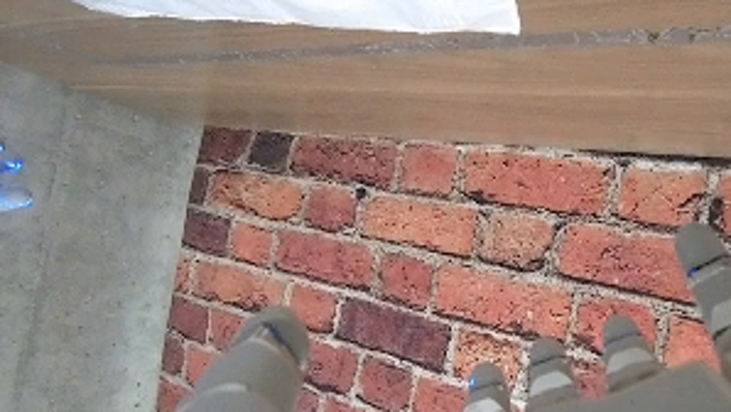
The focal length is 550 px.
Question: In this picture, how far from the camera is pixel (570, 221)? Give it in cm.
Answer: About 59.3 cm.

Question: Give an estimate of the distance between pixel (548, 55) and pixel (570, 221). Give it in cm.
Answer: About 25.7 cm.

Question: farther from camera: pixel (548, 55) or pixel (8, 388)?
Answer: Pixel (8, 388).

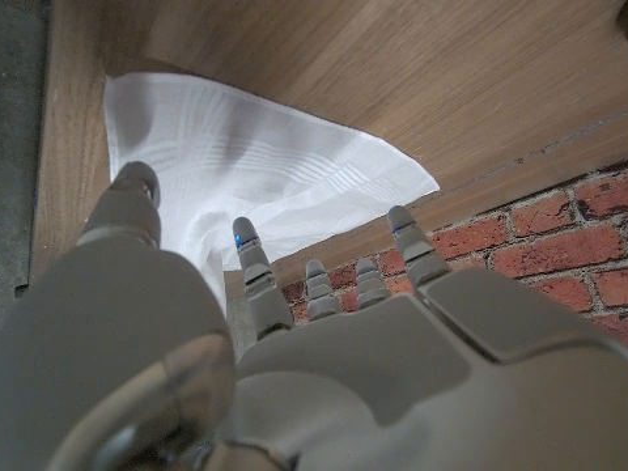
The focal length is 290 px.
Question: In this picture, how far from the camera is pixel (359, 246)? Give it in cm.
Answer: About 68.4 cm.

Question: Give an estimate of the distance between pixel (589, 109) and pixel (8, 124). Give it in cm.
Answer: About 115.4 cm.

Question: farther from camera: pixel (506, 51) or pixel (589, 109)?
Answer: Pixel (589, 109).

